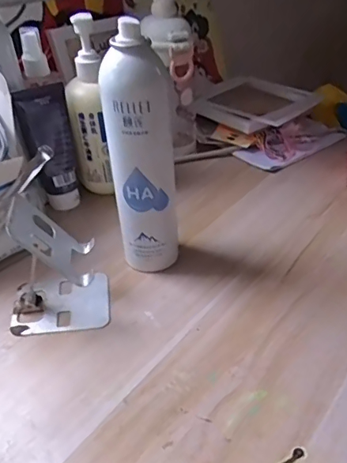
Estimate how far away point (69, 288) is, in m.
0.36
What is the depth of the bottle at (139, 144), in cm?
41.2
